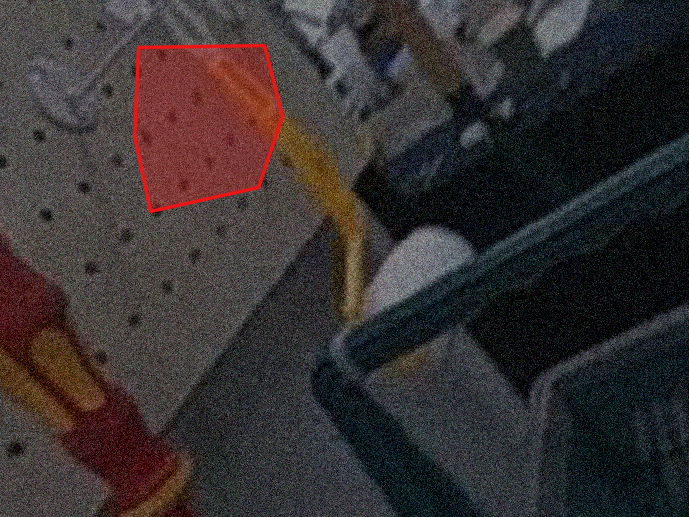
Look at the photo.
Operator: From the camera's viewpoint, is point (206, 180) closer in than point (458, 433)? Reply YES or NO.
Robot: YES
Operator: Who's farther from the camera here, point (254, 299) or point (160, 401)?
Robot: point (254, 299)
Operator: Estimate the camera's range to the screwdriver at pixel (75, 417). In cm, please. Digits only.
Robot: 22.5
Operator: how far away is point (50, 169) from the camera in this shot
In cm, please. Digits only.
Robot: 36.9
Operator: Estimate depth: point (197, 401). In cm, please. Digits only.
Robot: 42.4
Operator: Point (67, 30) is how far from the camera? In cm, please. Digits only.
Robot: 41.8
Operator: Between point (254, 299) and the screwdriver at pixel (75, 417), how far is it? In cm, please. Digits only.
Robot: 21.5
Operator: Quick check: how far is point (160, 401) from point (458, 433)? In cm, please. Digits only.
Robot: 28.6
